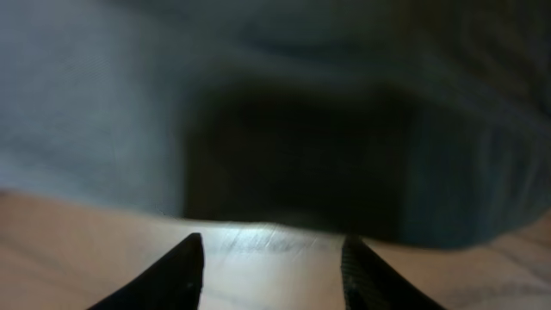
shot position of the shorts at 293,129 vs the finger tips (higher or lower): higher
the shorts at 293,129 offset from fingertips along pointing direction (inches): 1.3
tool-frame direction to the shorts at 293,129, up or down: up
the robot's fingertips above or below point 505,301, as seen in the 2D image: above
